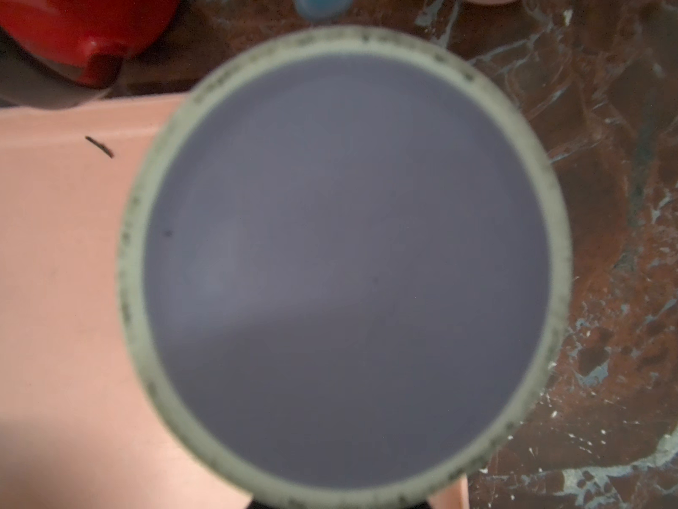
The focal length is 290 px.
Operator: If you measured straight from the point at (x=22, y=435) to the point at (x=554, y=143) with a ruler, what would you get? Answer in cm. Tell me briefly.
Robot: Around 27.9 cm.
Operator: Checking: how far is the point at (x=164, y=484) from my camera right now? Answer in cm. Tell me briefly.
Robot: Its depth is about 13.2 cm.
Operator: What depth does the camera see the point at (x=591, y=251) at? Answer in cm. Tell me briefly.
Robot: 14.6 cm.
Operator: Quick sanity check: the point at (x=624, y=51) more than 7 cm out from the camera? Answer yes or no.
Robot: yes
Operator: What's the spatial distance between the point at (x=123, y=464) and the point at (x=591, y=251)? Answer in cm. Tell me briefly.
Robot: Best guess: 24.6 cm.
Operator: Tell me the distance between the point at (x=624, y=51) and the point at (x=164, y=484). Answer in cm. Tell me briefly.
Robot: Looks like 29.2 cm.
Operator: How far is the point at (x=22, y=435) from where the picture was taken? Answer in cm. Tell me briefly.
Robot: Its depth is about 12.6 cm.
